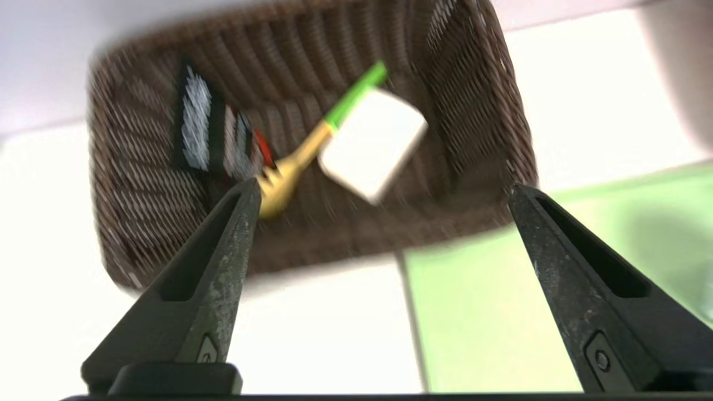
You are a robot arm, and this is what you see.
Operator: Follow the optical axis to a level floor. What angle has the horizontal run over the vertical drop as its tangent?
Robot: about 15 degrees
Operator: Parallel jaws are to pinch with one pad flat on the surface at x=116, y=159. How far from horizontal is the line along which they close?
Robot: about 13 degrees
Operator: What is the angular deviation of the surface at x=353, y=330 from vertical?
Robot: about 90 degrees
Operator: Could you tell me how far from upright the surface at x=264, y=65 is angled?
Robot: about 8 degrees
